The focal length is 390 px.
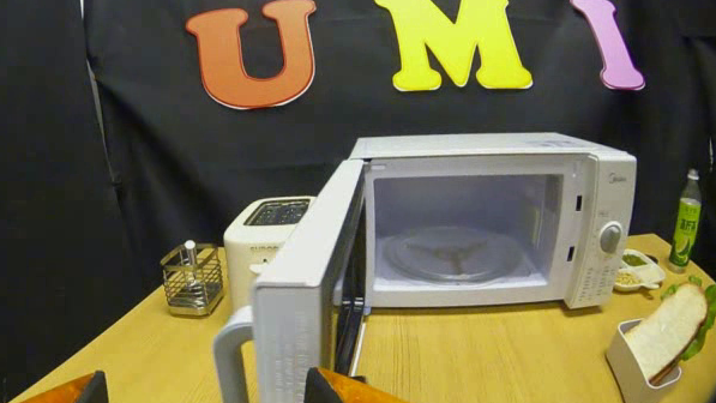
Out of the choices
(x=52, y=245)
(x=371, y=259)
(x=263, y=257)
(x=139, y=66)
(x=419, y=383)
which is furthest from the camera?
(x=139, y=66)

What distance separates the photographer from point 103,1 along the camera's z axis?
68.1 centimetres

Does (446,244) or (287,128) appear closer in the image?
(446,244)

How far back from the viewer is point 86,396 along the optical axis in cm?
9.1

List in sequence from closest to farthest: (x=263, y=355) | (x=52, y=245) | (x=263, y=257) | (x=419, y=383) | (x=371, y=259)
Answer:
1. (x=263, y=355)
2. (x=419, y=383)
3. (x=263, y=257)
4. (x=371, y=259)
5. (x=52, y=245)

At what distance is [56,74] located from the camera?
23.47 inches

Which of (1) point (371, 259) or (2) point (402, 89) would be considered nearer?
(1) point (371, 259)

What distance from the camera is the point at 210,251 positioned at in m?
0.570

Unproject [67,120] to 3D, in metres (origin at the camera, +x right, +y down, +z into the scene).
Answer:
(-0.604, -0.215, 0.633)

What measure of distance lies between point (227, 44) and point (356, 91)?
31.1 cm

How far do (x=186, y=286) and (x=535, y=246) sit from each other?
529mm

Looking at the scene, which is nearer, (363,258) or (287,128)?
(363,258)

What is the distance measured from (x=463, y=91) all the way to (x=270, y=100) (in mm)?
430

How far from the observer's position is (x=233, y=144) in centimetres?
80.6

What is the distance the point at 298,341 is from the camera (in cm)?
15.7

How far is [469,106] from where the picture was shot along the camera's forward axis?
0.812 metres

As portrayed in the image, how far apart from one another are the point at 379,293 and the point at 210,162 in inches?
20.41

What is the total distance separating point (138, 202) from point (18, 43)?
1.724 feet

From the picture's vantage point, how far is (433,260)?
0.581 meters

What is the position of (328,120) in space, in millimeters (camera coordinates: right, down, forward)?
(-58, -196, 812)

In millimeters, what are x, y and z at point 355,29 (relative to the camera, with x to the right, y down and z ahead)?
(25, -425, 778)

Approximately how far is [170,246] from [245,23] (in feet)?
2.075

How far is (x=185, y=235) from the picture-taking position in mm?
843
